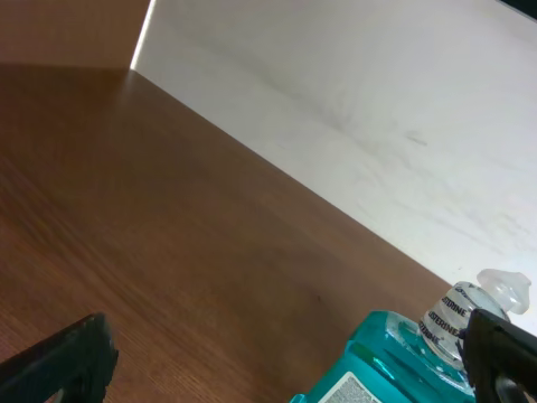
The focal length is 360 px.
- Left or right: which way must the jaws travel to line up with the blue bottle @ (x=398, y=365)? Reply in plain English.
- Relative to the gripper, the blue bottle @ (x=398, y=365) is on the right.
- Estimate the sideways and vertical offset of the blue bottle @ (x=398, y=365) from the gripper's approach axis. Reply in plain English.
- In the gripper's frame, pointing the fingers straight at the blue bottle @ (x=398, y=365) calls for a shift of 57mm to the right and 88mm down.
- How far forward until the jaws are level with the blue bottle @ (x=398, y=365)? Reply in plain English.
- Along the gripper's pointing direction, the blue bottle @ (x=398, y=365) lies ahead of the fingertips by 62mm.
